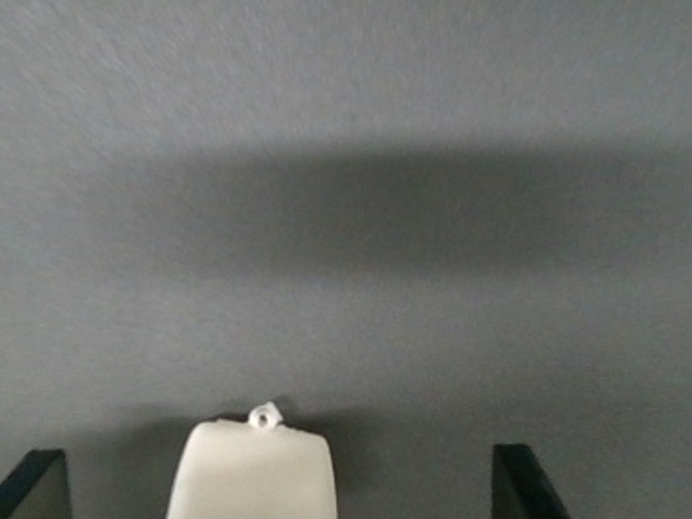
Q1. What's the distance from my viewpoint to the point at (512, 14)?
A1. 0.166 meters

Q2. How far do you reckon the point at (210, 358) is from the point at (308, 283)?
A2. 0.029 meters

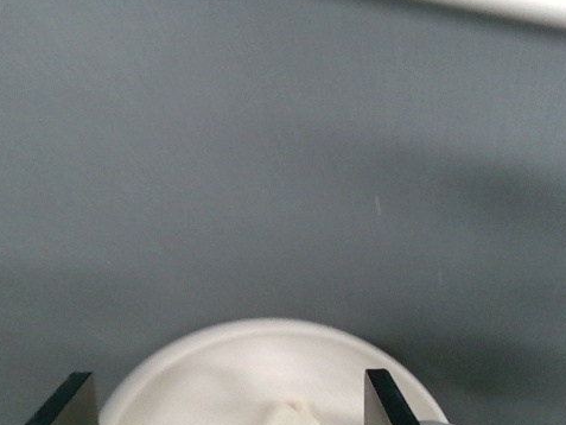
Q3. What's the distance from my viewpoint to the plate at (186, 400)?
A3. 0.252 meters

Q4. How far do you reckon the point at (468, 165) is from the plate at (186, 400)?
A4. 0.203 meters

